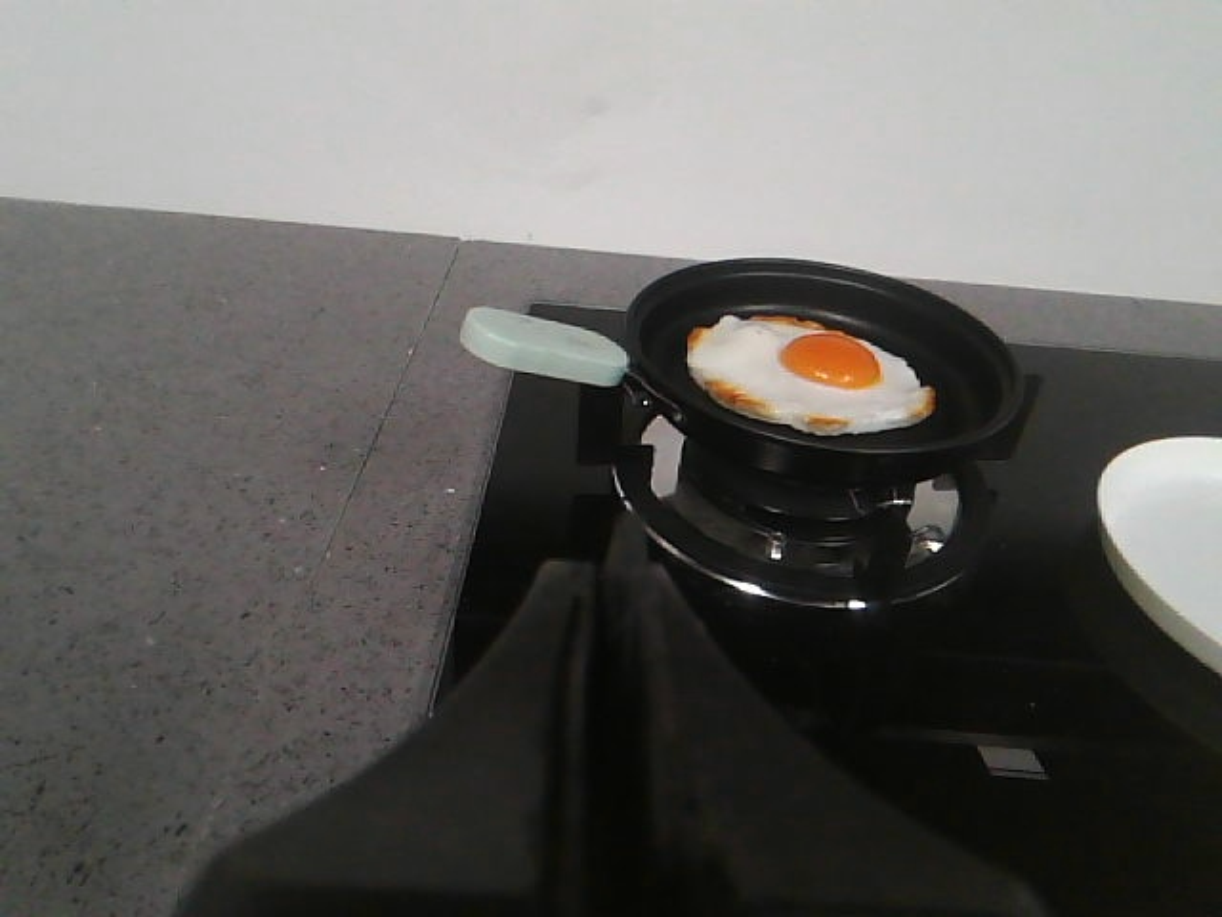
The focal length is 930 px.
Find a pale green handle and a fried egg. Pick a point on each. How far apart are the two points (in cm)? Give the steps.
Pale green handle: at (543, 346), depth ≈ 32.7 cm
Fried egg: at (808, 373), depth ≈ 40.2 cm
Offset across the image ≈ 10.9 cm
Depth offset = 40.2 - 32.7 = 7.5 cm
Straight-line distance = sqrt(offset across the image^2 + depth offset^2) = sqrt(10.9^2 + 7.5^2) = 13.2 cm
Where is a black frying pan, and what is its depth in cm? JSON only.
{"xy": [955, 354], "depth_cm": 44.1}
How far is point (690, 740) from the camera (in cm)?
7.7
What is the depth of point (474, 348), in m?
0.321
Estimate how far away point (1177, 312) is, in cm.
68.3
